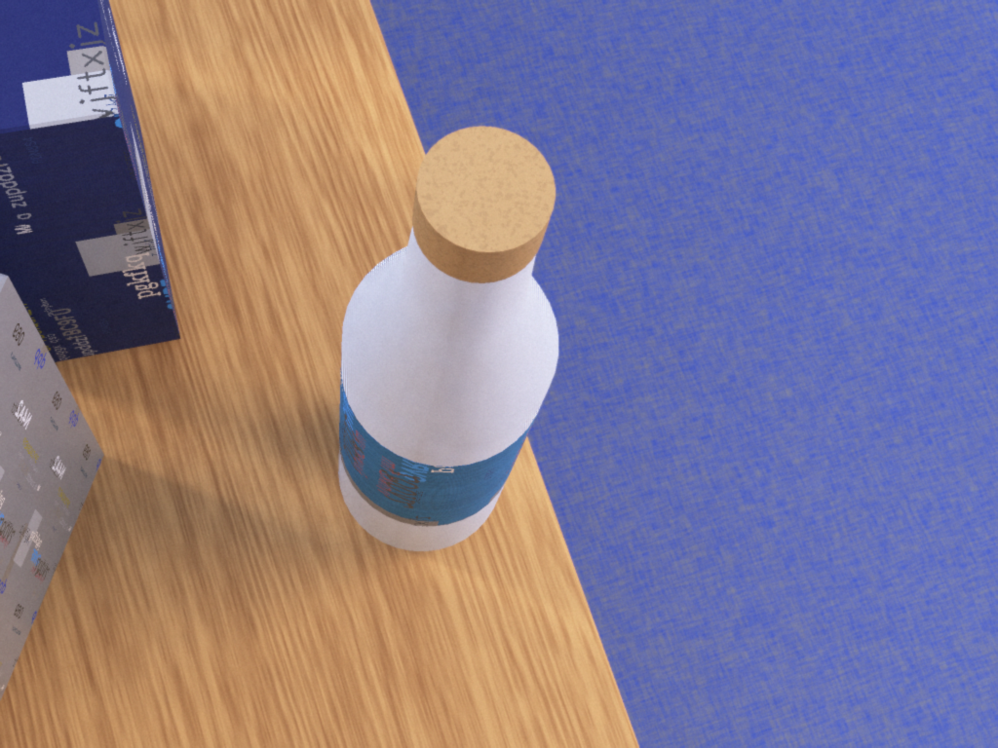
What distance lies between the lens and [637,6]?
4.786 feet

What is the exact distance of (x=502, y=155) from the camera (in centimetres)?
31.0

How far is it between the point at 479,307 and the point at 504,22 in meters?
1.15

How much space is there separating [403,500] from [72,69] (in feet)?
0.53

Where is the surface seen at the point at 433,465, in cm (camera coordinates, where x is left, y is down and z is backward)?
(1.9, 2.6, -40.5)

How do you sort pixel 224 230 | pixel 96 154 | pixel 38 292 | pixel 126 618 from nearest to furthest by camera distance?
1. pixel 96 154
2. pixel 38 292
3. pixel 126 618
4. pixel 224 230

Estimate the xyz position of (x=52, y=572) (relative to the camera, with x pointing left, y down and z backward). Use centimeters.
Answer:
(15.4, 6.8, -49.2)

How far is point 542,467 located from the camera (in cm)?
128.7

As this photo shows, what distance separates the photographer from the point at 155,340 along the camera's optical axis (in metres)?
0.52

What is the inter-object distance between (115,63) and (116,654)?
20.1 centimetres

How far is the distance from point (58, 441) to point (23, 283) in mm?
51

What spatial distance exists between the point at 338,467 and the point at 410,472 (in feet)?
0.32

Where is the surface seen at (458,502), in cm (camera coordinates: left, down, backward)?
(1.3, 4.0, -44.9)

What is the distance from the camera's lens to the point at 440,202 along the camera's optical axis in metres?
0.30

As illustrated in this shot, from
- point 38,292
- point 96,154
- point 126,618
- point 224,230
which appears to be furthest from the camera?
point 224,230

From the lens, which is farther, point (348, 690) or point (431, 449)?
point (348, 690)

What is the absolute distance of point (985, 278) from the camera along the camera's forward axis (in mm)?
1401

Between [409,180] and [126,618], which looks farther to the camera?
[409,180]

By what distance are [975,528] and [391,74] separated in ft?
3.02

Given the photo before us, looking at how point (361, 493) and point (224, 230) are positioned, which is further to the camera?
point (224, 230)

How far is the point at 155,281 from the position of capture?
1.560 ft

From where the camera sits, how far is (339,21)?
581 millimetres

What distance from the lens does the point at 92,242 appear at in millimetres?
437
